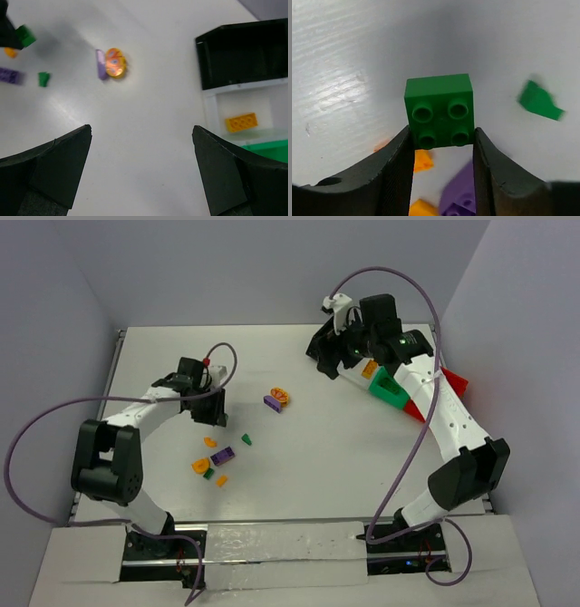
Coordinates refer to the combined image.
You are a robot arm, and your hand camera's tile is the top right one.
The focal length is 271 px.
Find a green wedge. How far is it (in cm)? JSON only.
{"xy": [541, 102], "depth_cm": 19.2}
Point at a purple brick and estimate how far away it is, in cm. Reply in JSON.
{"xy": [462, 198], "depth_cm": 20.7}
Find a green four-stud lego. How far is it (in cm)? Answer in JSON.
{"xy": [439, 109], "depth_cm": 12.6}
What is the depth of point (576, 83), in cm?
20.9
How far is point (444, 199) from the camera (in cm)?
21.5
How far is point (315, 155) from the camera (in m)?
0.185
